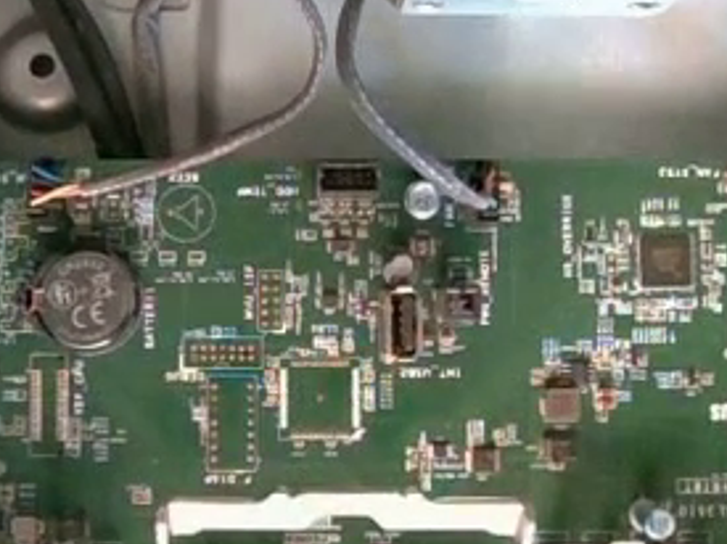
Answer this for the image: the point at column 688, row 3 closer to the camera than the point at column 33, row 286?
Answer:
no
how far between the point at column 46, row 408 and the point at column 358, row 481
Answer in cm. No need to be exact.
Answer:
7
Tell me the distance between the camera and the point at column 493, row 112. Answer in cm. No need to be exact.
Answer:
24
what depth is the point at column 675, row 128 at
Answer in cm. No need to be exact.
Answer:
25
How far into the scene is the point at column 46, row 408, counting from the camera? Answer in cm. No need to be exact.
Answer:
22
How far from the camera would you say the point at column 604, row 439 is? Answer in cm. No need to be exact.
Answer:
22
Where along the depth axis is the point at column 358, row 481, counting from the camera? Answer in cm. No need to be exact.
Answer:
22
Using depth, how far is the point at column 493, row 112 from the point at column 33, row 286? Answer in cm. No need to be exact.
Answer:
11
